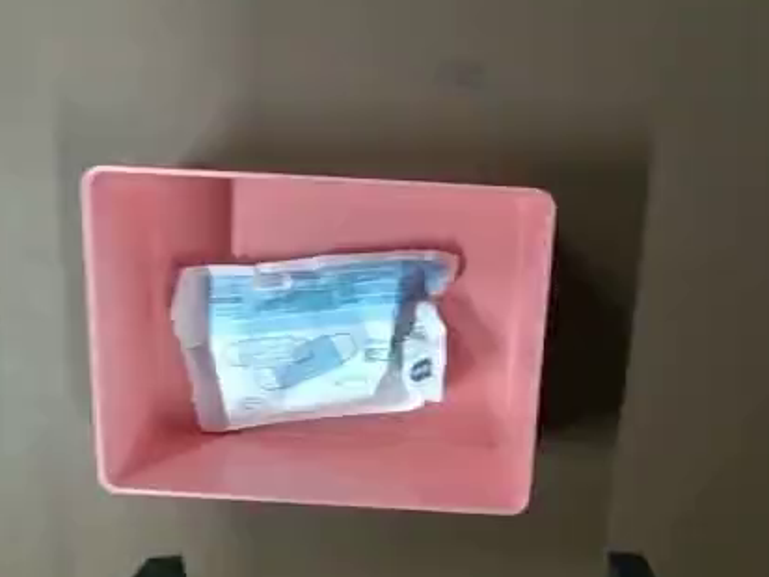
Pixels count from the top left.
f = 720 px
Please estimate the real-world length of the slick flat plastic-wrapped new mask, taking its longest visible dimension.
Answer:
Roughly 186 millimetres
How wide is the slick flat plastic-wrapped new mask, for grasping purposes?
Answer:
Roughly 118 millimetres
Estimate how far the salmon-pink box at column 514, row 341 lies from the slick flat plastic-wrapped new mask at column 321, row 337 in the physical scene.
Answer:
Roughly 140 millimetres
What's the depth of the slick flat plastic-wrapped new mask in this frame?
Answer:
Roughly 507 millimetres
